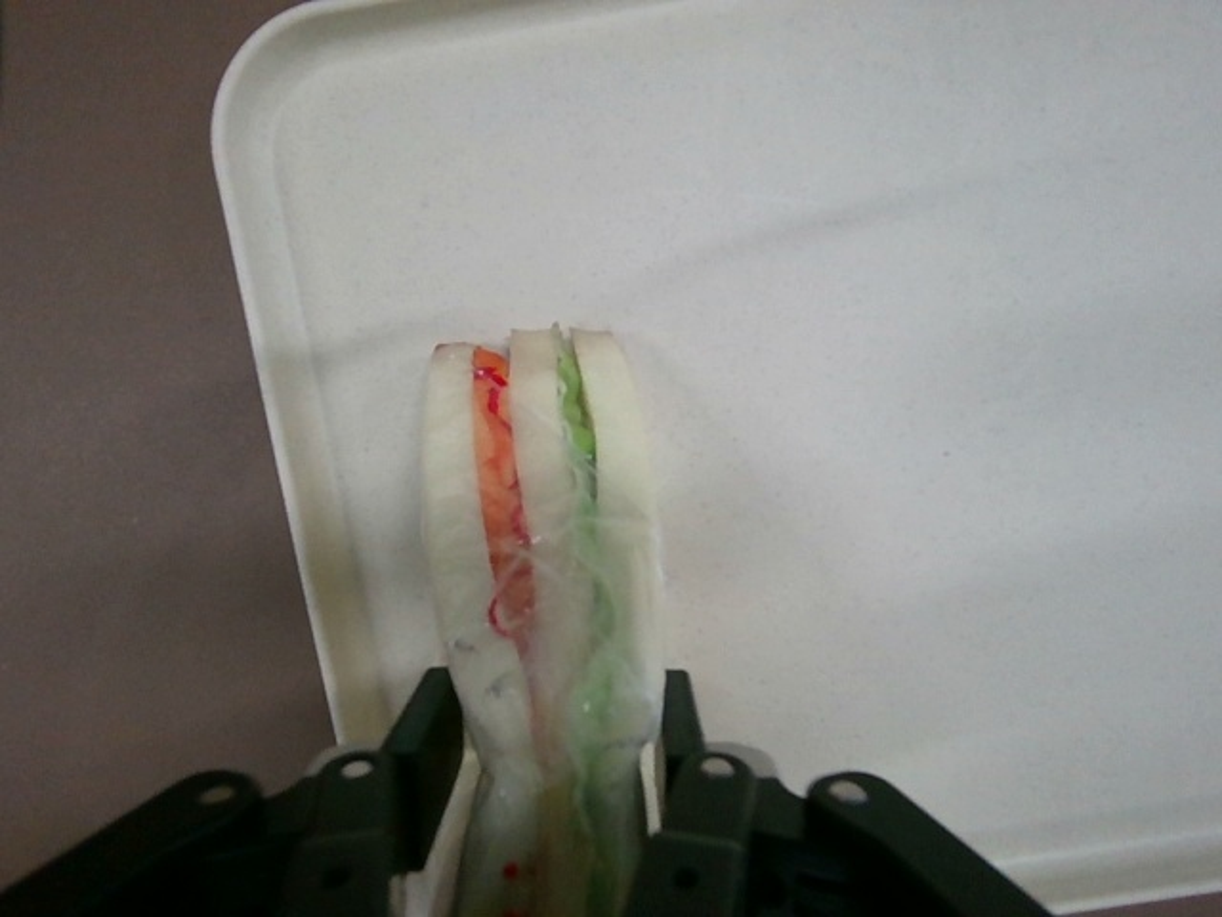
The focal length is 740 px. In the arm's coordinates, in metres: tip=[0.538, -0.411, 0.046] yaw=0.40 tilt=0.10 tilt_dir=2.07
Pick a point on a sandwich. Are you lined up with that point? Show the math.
Sandwich: pixel (545, 612)
Where the gripper would land: (561, 705)
Error right in the image ≈ -0.001 m
Error up in the image ≈ 0.026 m
Image right, in the arm's axes = (cos(yaw), sin(yaw)) = (cos(0.40), sin(0.40)) = (0.921, 0.389)
Image up, in the arm's axes = (-sin(yaw), cos(yaw)) = (-0.389, 0.921)
Move = error right * image right + error up * image up = -0.001 * (0.921, 0.389) + 0.026 * (-0.389, 0.921) = (-0.011, 0.024) m
New position = tip + move = (0.538, -0.411) + (-0.011, 0.024) = (0.527, -0.387) m
Length of the move = sqrt((-0.011)^2 + 0.024^2) = 0.026 m
Lined up (within 0.02 m)? 0.026 >= 0.02, so no
